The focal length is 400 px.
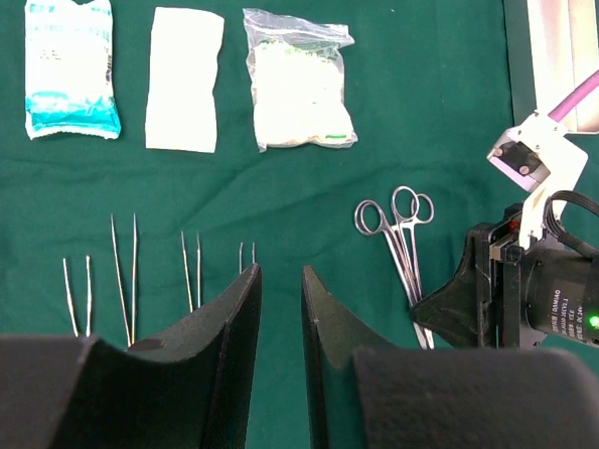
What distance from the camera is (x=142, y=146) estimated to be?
0.302 m

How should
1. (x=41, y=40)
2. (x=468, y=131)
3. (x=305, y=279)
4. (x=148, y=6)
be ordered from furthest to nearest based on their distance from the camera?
(x=468, y=131), (x=148, y=6), (x=41, y=40), (x=305, y=279)

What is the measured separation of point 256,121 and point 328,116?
61mm

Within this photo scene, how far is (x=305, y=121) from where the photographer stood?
322 mm

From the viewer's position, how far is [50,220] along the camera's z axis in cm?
28.2

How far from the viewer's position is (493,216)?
0.393m

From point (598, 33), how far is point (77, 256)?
56.8cm

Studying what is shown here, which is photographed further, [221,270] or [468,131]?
[468,131]

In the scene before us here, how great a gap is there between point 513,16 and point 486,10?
0.027 meters

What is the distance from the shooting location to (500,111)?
1.313ft

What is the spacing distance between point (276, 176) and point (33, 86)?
18.4 cm

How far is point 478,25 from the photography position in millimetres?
396

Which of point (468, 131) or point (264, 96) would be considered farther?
point (468, 131)

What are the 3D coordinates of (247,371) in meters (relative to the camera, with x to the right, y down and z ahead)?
(-0.013, 0.038, 0.101)

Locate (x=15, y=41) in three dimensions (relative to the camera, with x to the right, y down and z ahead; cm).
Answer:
(-20.5, -13.2, 27.9)

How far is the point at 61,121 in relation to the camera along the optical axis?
273 millimetres

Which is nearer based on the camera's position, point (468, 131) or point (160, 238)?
point (160, 238)

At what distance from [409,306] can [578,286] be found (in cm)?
14.8

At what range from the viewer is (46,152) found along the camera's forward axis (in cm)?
28.2

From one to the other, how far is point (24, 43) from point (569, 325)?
1.356 feet

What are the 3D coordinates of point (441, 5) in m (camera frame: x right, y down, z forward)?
(0.139, -0.215, 0.384)

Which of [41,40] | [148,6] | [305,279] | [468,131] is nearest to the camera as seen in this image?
[305,279]

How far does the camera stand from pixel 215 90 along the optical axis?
1.048 ft
